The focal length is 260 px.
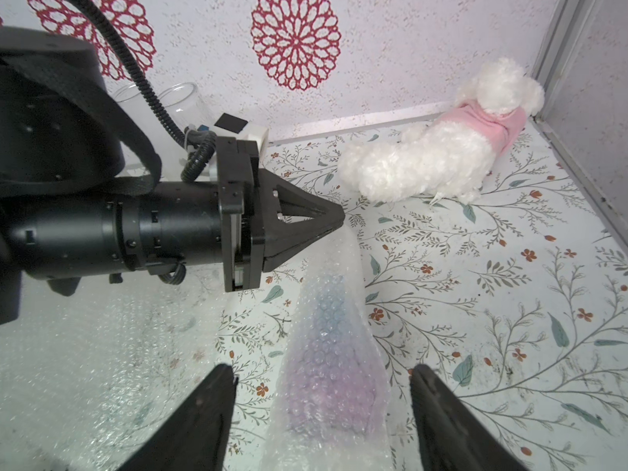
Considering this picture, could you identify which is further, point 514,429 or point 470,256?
point 470,256

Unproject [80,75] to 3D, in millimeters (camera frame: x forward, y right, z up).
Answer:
(118, -103, 66)

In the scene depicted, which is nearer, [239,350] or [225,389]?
[225,389]

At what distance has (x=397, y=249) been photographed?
386 mm

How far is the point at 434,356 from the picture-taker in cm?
29.8

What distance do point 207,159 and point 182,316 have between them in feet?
0.98

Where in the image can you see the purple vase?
(332, 391)

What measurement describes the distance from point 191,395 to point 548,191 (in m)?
0.50

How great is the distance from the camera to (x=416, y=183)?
32.0cm

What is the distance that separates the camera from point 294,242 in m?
0.20

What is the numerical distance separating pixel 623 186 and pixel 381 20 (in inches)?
18.01

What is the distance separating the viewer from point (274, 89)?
1.879 feet

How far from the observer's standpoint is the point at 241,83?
1.856 ft

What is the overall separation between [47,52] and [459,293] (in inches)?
15.47

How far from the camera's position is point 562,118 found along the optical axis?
47.6 cm

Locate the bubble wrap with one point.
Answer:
(342, 264)

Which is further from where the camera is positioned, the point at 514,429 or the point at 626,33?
the point at 626,33

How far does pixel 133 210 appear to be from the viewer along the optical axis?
0.533ft

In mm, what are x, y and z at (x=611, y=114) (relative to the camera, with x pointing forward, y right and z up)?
(380, 452, 171)
